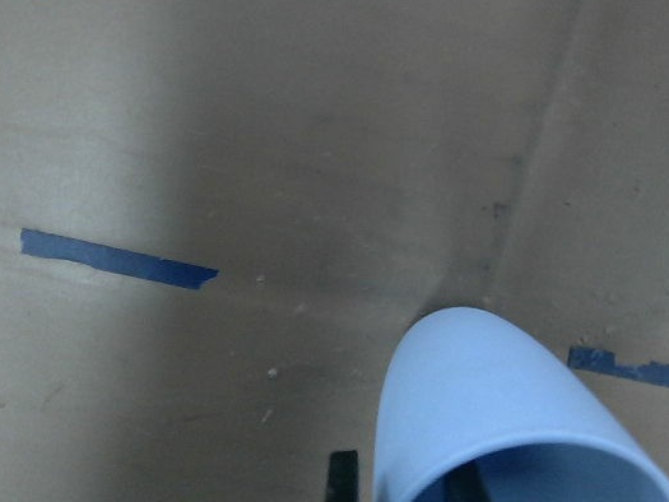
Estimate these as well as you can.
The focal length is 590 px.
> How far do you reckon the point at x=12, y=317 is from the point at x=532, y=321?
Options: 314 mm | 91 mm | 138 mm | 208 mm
208 mm
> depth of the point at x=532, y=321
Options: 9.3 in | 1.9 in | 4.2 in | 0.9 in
9.3 in
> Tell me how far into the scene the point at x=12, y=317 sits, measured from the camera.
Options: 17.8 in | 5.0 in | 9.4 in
9.4 in
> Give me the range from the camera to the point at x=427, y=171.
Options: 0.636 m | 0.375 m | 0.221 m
0.221 m
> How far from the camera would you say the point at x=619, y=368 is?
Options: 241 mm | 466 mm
241 mm
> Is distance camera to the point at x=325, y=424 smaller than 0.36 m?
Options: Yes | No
Yes
